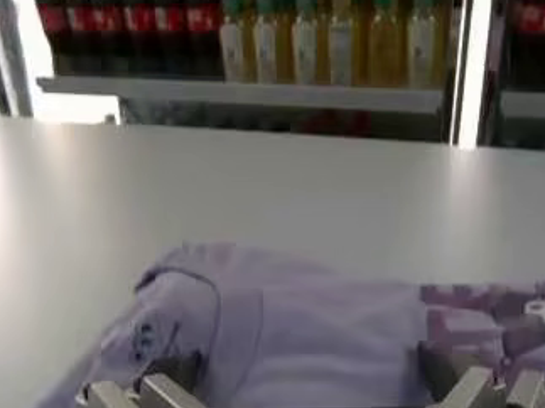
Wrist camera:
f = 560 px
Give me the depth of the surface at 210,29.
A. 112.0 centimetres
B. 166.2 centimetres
A
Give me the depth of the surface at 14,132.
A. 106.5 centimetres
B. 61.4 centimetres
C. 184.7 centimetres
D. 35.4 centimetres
B
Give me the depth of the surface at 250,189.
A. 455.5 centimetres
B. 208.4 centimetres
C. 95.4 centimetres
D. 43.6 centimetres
D
